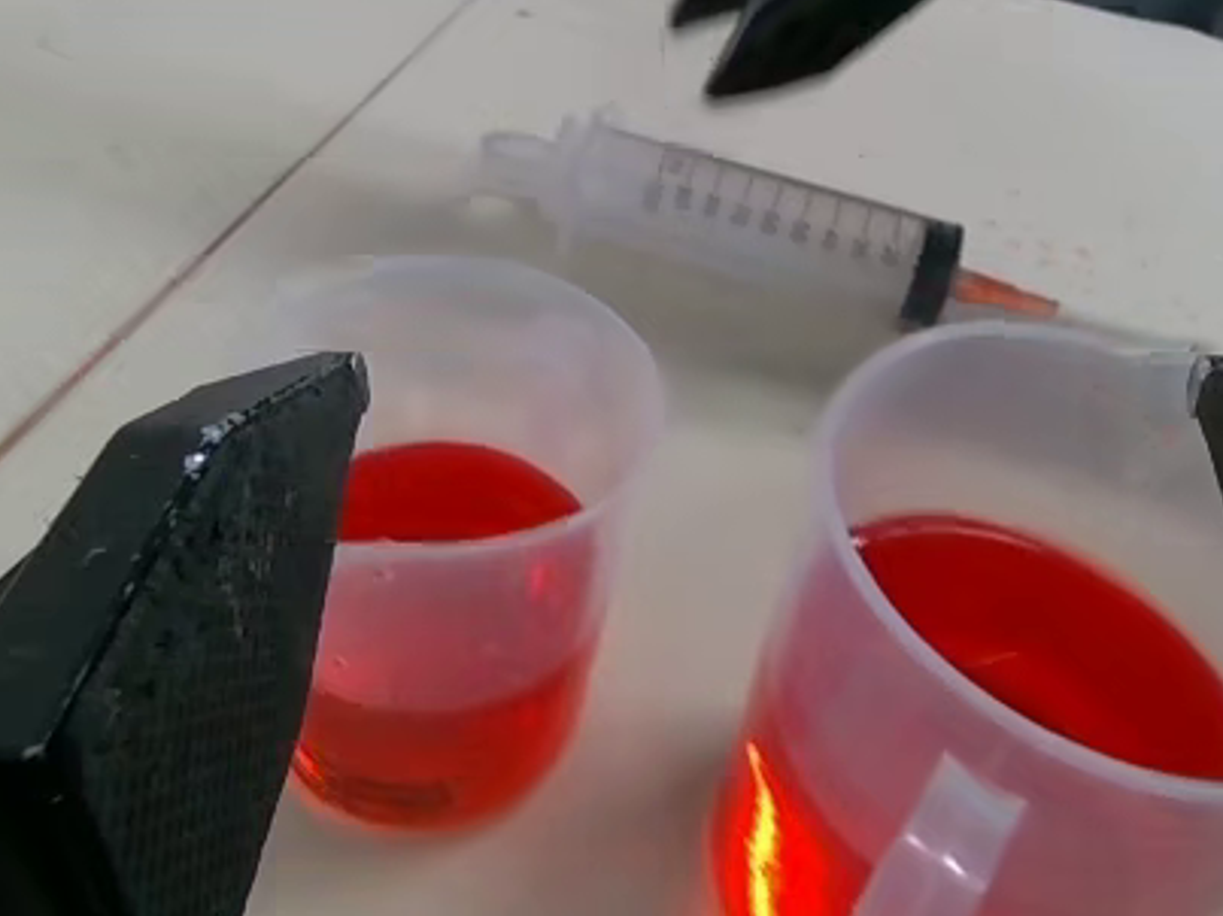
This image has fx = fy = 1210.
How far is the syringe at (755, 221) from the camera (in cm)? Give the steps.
True size ≈ 18.1 cm
Opposite edges: (483, 157), (1000, 279)
Size in the image = √((1000 - 483)² + (279 - 157)²) = 531 px
Distance from the camera = focal length · true size / size in the image = 1210 · 18.1 / 531 = 41.2 cm
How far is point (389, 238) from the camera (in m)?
0.376
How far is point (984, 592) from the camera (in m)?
0.230
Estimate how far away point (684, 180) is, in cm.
37.9
